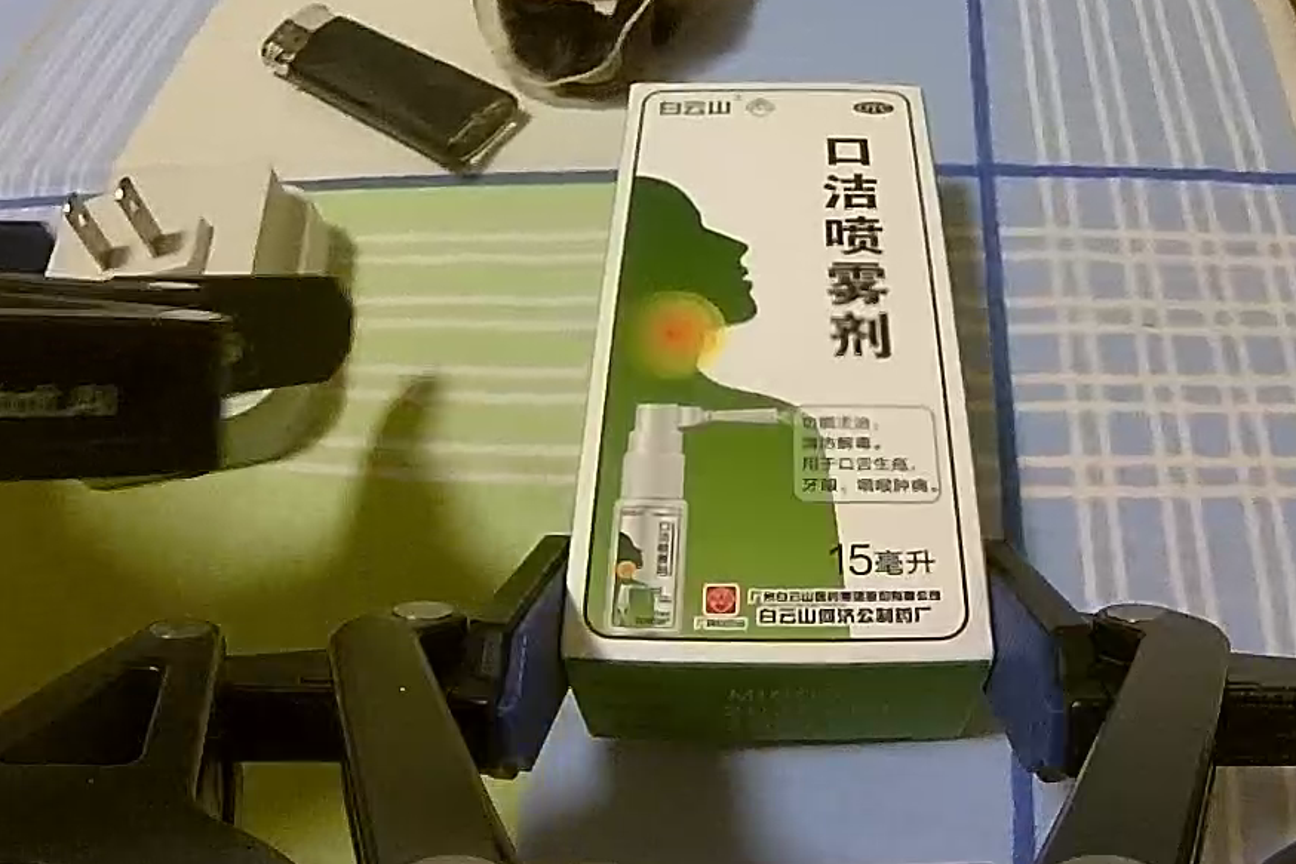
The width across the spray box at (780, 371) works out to 2 inches.
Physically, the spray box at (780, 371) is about 4 inches in length.
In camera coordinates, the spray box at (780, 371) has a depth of 6 inches.
